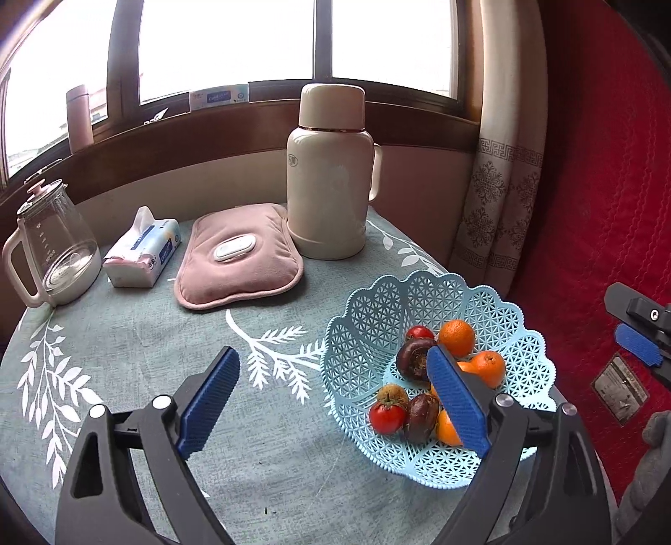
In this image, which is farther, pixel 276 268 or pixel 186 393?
pixel 276 268

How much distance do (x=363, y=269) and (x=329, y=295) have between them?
0.072 metres

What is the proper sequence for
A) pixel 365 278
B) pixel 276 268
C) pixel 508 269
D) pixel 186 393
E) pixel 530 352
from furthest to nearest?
pixel 508 269 → pixel 365 278 → pixel 276 268 → pixel 530 352 → pixel 186 393

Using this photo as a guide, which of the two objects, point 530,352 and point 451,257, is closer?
point 530,352

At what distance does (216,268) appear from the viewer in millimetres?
302

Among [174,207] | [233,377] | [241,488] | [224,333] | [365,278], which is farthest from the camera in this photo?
[174,207]

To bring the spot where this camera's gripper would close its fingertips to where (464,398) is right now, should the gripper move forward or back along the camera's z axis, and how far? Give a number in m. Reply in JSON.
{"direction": "back", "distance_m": 0.057}

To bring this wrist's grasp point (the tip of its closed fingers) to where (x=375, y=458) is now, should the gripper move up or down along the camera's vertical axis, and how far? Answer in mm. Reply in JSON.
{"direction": "down", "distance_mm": 72}

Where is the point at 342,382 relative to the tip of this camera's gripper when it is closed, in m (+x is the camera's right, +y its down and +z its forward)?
(0.007, 0.049, 0.062)

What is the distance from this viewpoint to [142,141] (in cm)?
36.5

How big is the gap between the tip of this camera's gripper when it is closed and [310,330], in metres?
0.143

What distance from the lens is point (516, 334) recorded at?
0.709ft

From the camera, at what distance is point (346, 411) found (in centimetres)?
16.8

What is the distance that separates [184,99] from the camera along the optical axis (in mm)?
437

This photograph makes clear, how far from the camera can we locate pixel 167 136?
38.6 centimetres

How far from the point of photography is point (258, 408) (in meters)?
0.198

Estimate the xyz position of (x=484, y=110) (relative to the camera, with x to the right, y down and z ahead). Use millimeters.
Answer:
(487, -534, 595)

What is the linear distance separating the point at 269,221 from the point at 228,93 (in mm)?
313

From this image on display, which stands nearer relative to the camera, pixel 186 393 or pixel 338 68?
pixel 186 393

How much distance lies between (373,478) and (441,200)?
831 millimetres

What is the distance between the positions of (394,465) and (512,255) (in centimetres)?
91.3

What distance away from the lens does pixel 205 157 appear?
449 millimetres

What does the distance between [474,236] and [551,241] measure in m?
0.315

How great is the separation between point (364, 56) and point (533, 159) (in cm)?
62.4

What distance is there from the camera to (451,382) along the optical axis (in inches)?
3.36

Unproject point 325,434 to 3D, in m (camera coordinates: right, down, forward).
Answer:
(-0.006, 0.128, 0.183)

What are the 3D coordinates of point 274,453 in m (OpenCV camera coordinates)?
(-0.047, 0.140, 0.166)
